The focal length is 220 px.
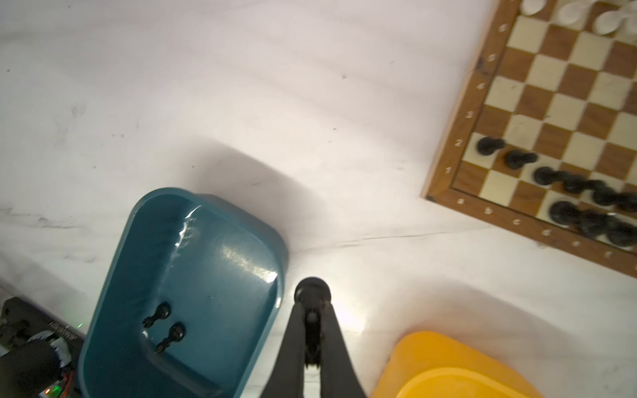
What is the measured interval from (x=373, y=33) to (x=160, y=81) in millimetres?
254

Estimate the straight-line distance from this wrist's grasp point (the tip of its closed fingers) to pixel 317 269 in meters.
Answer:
0.163

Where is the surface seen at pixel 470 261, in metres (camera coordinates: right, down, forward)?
(0.163, 0.070, 0.227)

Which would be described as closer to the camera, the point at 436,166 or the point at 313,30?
the point at 436,166

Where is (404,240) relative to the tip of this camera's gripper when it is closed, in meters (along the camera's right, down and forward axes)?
(0.101, 0.002, 0.142)

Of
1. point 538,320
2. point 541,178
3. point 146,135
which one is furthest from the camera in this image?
point 146,135

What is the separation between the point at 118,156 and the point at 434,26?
0.394 metres

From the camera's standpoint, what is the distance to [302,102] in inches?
9.71

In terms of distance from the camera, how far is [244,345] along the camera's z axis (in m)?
0.269

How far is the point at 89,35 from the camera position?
28.5 cm

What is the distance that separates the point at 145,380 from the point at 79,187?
247 mm

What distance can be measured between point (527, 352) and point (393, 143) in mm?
237

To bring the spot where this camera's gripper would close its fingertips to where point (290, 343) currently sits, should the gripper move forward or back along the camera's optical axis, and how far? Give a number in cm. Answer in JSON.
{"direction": "back", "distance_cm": 2.4}

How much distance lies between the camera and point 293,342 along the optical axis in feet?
0.231

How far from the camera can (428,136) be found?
0.228 metres

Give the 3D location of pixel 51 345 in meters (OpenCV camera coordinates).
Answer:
(-0.343, 0.197, 0.295)

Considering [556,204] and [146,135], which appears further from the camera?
[146,135]

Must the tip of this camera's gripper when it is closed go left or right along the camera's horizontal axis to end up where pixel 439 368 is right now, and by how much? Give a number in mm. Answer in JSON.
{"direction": "right", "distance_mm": 102}

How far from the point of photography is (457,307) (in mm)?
231

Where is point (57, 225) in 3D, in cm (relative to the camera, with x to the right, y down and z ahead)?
(-35.1, 4.8, 30.8)

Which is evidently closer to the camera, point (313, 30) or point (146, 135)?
point (313, 30)

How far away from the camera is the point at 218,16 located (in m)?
0.257

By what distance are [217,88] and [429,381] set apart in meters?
0.383

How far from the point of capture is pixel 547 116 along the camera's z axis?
0.197m

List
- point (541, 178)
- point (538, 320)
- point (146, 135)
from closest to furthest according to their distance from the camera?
point (541, 178)
point (538, 320)
point (146, 135)

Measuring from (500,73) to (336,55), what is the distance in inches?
6.04

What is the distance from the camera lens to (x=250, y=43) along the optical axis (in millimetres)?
253
